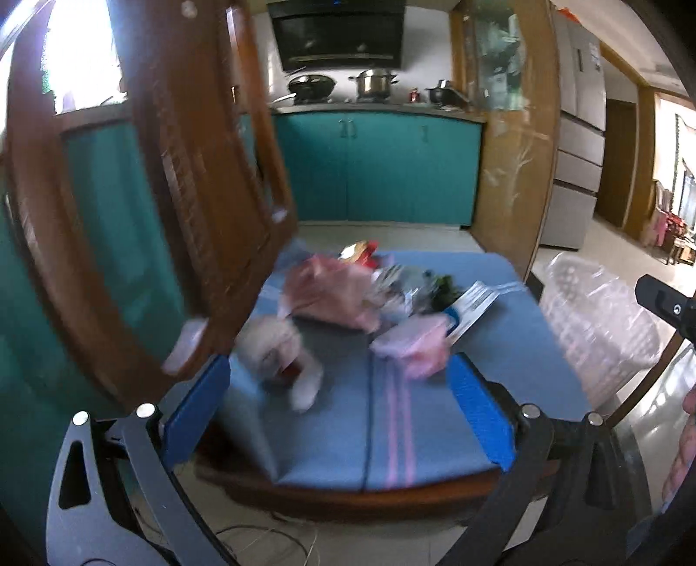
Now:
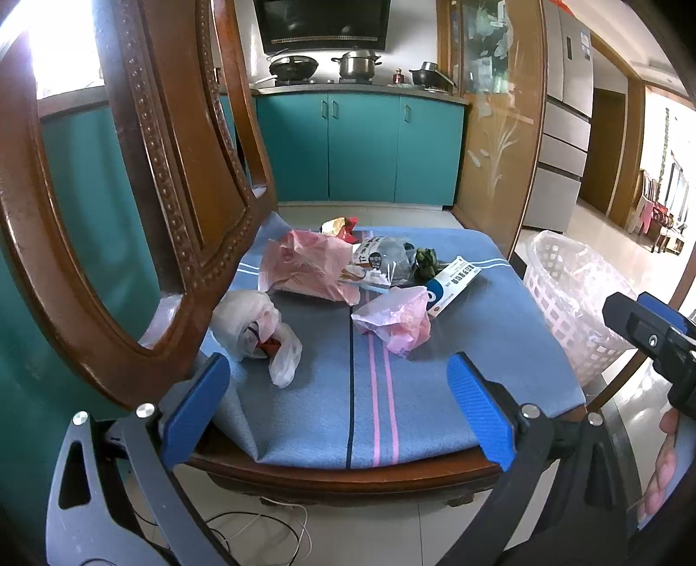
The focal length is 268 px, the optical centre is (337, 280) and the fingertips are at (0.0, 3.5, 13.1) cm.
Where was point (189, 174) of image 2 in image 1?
[211, 198]
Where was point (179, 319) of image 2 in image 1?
[202, 345]
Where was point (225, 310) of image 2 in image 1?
[248, 336]
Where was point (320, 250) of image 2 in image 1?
[341, 277]
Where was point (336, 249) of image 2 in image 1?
[356, 275]
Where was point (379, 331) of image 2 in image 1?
[398, 359]
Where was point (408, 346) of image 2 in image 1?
[426, 373]
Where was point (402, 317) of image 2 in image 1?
[421, 344]
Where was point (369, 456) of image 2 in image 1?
[384, 479]
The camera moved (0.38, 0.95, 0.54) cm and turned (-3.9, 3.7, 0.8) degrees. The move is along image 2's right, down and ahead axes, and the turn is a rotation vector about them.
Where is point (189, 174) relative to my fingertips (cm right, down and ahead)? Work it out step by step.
Same point in image 1: (211, 198)
Lens distortion: too large to triangulate
Depth ≈ 20.5 cm
Right of the camera ≈ -13.5 cm
Down from the camera ≈ -9.7 cm
From the fingertips = (right, down, depth) − fingertips = (-13.5, -9.7, 20.5) − (0.0, 3.5, 13.1) = (-13.5, -13.2, 7.4) cm
Between the fingers? no
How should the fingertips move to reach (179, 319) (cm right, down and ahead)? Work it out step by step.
Same point in image 1: (202, 345)
Lens distortion: too large to triangulate
Depth ≈ 17.8 cm
Right of the camera ≈ -12.1 cm
Down from the camera ≈ 3.0 cm
From the fingertips = (right, down, depth) − fingertips = (-12.1, 3.0, 17.8) − (0.0, 3.5, 13.1) = (-12.1, -0.5, 4.7) cm
Between the fingers? no
